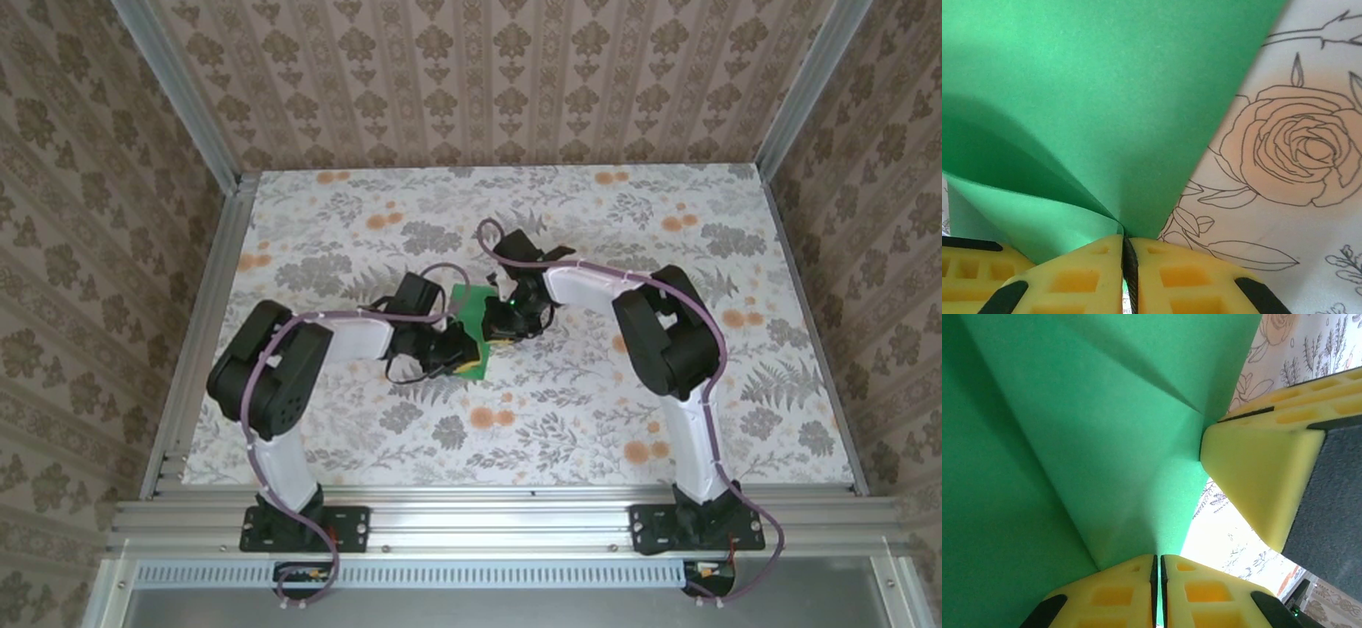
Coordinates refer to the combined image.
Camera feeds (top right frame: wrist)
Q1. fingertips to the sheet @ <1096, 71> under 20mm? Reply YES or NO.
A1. NO

